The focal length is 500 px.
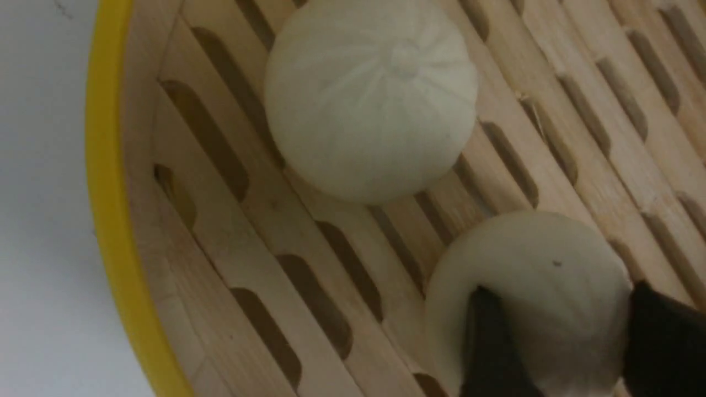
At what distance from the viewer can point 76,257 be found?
0.155m

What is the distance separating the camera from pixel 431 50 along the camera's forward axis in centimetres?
11.4

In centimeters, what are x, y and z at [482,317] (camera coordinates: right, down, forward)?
(2.4, 2.2, 9.9)

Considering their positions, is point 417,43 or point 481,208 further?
point 481,208

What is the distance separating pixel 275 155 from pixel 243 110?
1.6cm

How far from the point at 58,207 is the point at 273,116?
0.270 feet

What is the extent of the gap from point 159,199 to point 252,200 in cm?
2.6

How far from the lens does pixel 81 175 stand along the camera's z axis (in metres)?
0.158

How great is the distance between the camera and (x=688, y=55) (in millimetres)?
163

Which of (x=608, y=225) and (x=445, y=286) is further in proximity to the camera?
(x=608, y=225)

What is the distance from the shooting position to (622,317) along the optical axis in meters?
0.110

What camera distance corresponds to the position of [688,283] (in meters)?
0.157

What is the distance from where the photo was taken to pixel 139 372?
0.508 feet

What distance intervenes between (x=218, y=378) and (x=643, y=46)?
0.165 meters

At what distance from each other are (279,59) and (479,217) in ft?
0.240

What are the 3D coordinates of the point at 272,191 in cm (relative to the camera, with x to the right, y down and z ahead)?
(-2.6, -0.5, 14.5)

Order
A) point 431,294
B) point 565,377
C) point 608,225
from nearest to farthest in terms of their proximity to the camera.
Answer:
point 565,377 → point 431,294 → point 608,225

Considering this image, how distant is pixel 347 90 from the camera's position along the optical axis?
111 millimetres

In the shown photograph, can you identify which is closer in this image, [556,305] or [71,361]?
[556,305]

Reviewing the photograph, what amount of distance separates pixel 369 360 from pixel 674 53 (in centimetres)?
13.8

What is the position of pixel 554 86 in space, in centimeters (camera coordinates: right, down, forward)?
(5.9, -3.7, 15.5)

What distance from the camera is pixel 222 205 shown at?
0.144m

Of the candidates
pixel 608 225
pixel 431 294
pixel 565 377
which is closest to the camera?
pixel 565 377
